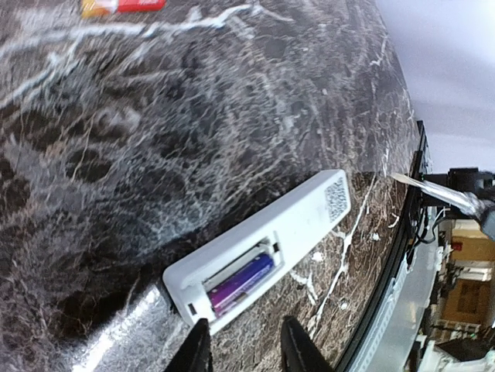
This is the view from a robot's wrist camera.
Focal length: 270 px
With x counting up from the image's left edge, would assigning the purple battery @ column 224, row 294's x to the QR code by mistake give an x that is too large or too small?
Too small.

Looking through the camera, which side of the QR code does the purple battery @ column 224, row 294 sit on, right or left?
Left.

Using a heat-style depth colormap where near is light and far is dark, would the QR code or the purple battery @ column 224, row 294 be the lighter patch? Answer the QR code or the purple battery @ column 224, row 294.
The purple battery.

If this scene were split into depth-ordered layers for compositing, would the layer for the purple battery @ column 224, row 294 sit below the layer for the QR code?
No.

